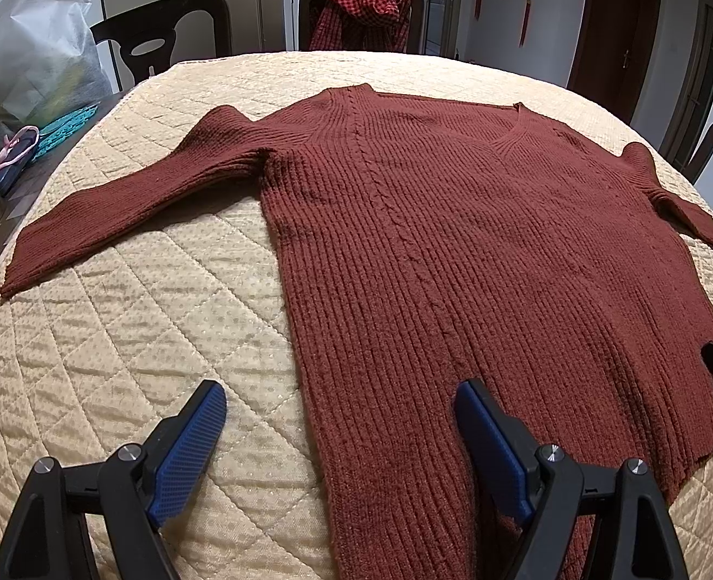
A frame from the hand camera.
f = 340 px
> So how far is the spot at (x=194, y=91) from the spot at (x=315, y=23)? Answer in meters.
0.772
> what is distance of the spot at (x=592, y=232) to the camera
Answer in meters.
0.191
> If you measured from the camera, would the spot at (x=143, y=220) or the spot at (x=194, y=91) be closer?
spot at (x=143, y=220)
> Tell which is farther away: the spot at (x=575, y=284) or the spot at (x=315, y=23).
spot at (x=315, y=23)
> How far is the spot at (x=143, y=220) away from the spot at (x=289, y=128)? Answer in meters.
0.134
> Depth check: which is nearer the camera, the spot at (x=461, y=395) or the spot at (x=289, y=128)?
spot at (x=461, y=395)
